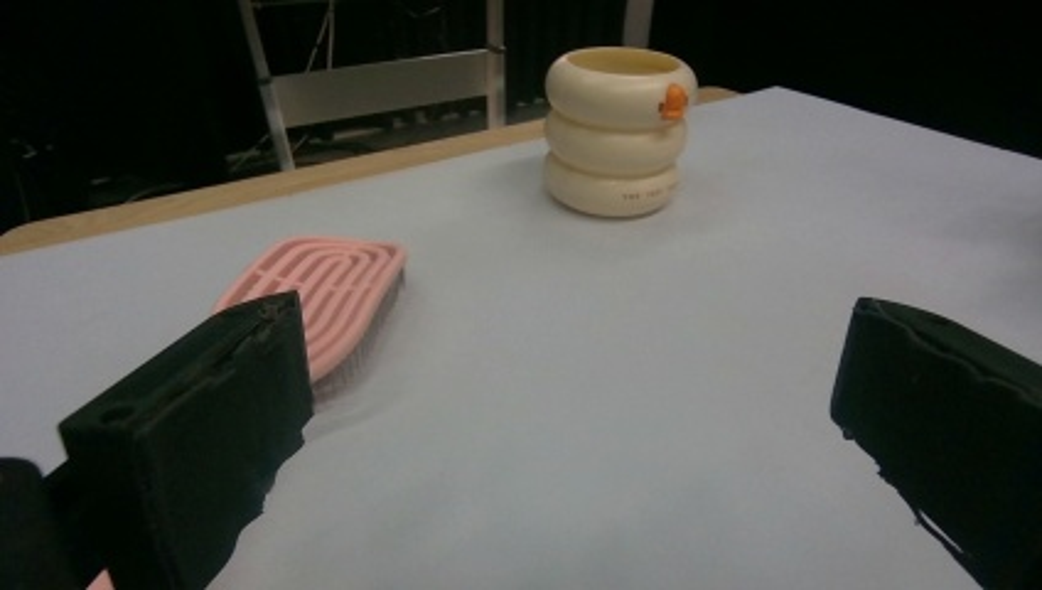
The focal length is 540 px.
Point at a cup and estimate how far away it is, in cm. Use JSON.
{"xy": [620, 89], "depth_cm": 33.3}
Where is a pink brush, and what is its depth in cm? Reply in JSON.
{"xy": [345, 274], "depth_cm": 27.2}
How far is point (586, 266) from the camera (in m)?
0.338
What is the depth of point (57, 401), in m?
0.243
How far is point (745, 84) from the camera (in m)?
1.095
